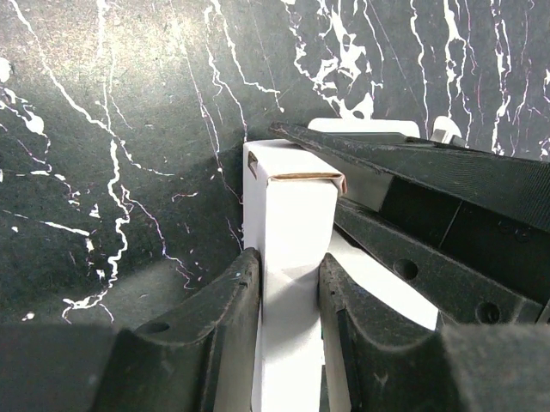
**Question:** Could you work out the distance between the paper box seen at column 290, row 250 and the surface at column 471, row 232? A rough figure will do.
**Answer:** 3 inches

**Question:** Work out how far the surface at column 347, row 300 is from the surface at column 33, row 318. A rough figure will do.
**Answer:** 6 inches

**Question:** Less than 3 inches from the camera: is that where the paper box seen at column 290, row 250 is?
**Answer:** Nope

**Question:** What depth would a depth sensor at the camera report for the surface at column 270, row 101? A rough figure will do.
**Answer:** 8 inches

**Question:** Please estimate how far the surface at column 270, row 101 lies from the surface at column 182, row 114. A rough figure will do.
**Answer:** 2 inches

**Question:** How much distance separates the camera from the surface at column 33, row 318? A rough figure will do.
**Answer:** 7 inches

